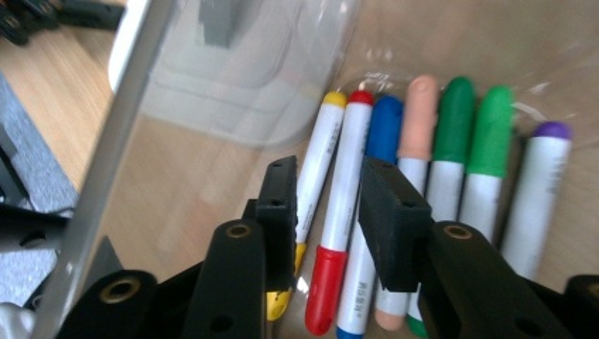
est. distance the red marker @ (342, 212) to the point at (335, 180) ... 1.8 cm.
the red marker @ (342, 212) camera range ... 16.9 cm.
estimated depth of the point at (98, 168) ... 7.5 cm.
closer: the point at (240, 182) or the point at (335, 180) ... The point at (335, 180).
